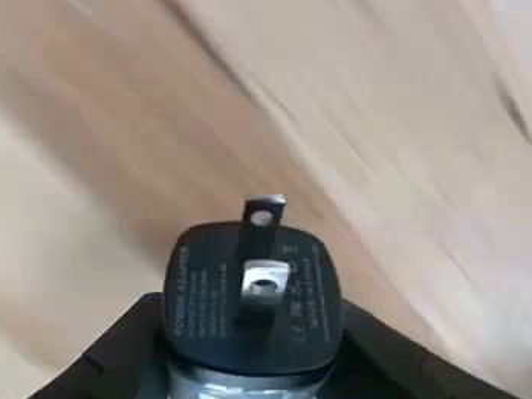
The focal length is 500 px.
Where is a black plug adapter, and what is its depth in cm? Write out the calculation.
Position in the image: (253, 321)
Opposite edges: (164, 316), (340, 316)
Size in pixels = 340 - 164 = 176 px
Real size ~ 2.9 cm
Depth = focal length * real size / size in pixels = 500 * 2.9 / 176 = 8.2 cm
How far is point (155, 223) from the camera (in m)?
0.12
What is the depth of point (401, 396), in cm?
6.5
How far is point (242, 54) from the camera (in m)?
0.09
